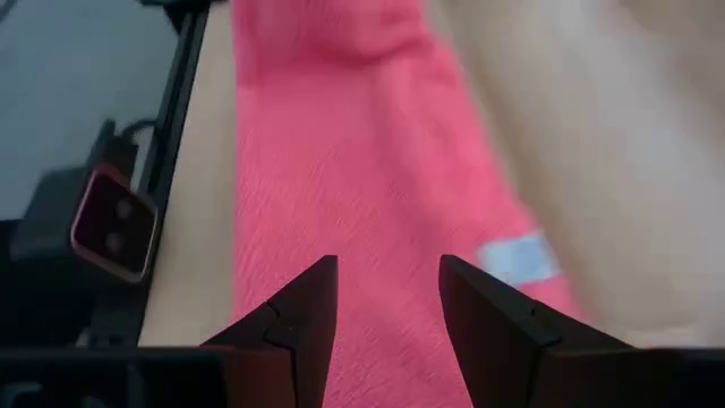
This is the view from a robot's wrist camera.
| Euclidean distance to the small pale label @ (518, 257) from fingertips | 8.8 cm. |
